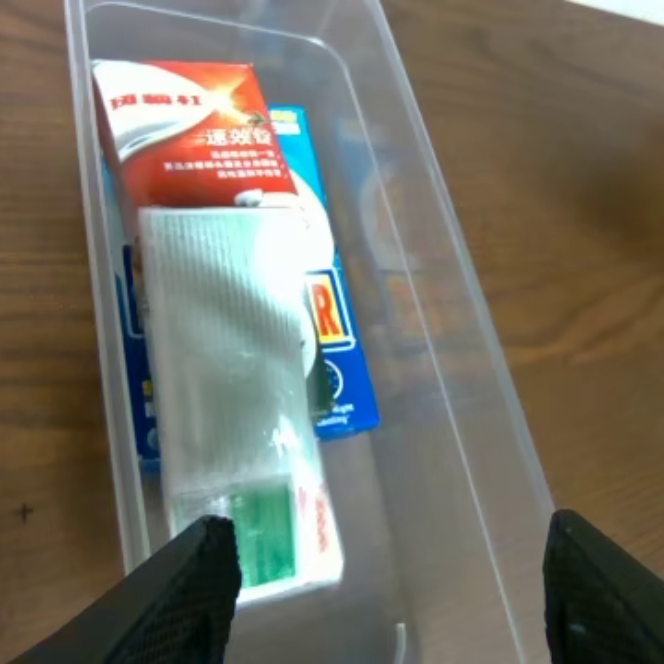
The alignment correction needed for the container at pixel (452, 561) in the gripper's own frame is 3.7 cm right and 15.1 cm down.
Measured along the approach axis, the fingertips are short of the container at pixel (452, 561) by 13.8 cm.
